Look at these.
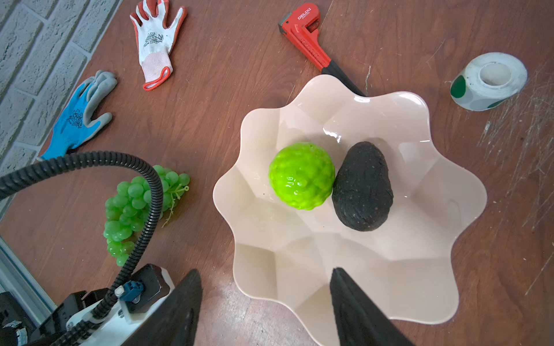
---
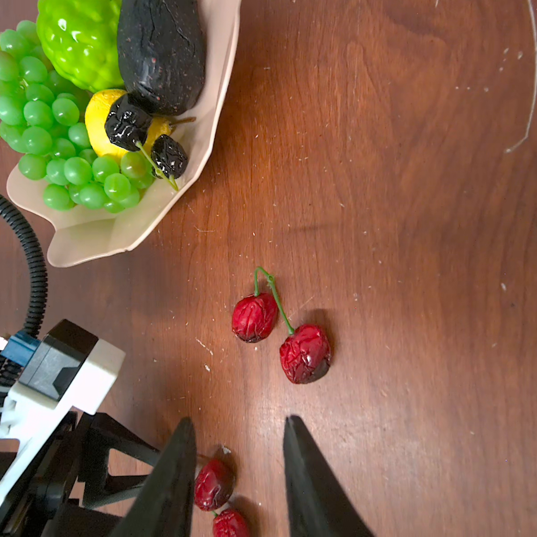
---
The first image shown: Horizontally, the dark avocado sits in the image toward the right.
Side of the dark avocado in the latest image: left.
